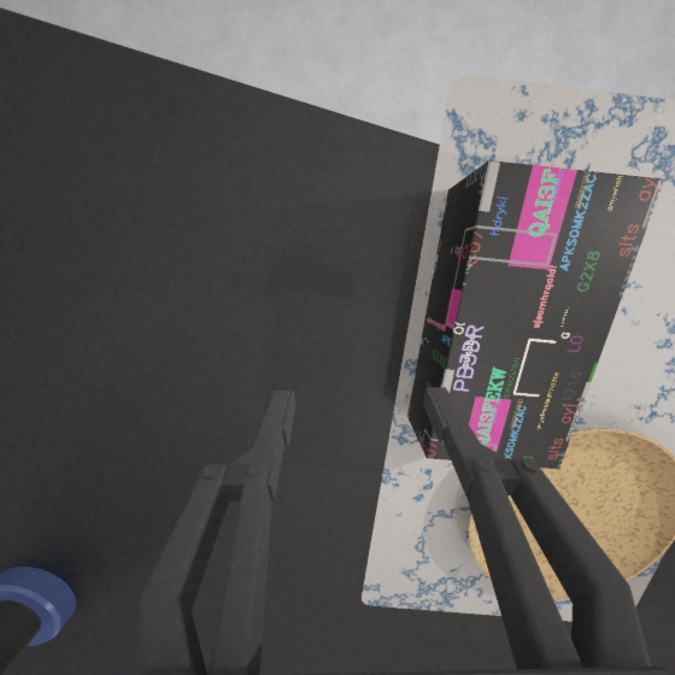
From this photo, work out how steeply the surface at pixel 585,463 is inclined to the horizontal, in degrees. 0°
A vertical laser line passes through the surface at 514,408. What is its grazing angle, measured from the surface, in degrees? 90°
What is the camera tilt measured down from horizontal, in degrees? 75°
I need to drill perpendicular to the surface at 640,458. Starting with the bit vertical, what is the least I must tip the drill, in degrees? 21°
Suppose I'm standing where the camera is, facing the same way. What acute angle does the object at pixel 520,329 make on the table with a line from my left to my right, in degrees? 85°
